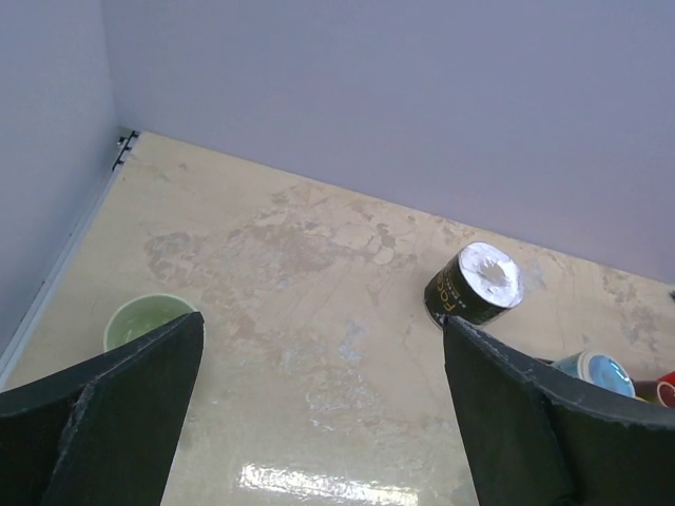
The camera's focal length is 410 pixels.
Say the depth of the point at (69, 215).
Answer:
approx. 0.503 m
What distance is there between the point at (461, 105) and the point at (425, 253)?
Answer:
approx. 0.230 m
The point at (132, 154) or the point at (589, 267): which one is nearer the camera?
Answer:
the point at (132, 154)
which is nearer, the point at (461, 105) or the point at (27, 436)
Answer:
the point at (27, 436)
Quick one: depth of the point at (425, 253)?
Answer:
approx. 0.668 m
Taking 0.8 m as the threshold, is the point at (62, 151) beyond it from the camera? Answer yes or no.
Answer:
no
